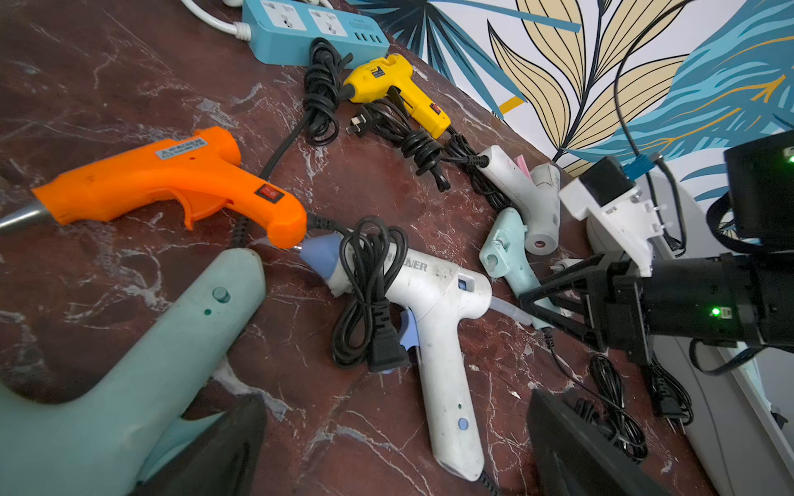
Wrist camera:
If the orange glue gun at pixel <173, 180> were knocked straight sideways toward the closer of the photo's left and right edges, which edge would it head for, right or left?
left

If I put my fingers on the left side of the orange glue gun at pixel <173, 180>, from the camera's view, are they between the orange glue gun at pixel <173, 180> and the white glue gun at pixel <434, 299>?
no

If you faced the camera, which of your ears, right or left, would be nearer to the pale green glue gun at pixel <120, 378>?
right

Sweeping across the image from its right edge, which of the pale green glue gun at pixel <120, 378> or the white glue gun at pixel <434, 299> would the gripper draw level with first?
the white glue gun

